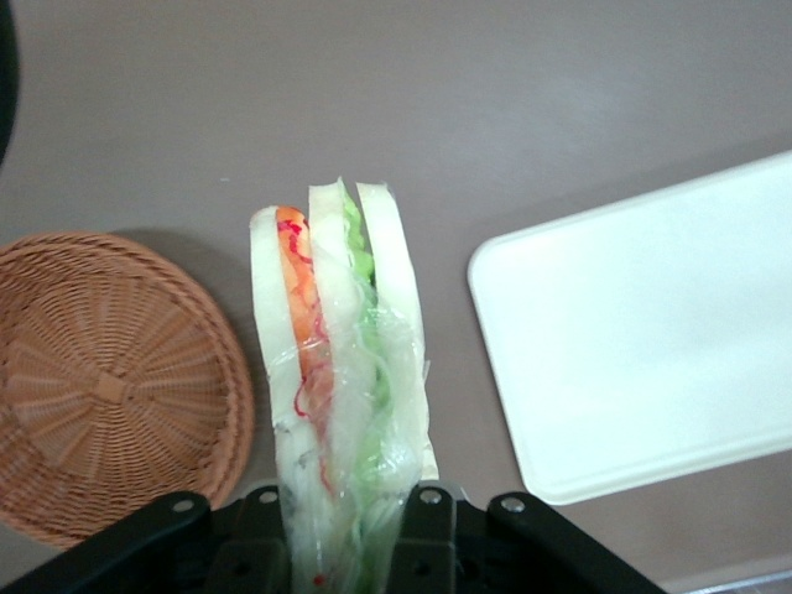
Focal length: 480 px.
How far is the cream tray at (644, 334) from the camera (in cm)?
46.5
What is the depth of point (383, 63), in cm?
41.6
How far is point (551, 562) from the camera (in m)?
0.093
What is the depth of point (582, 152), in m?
0.422
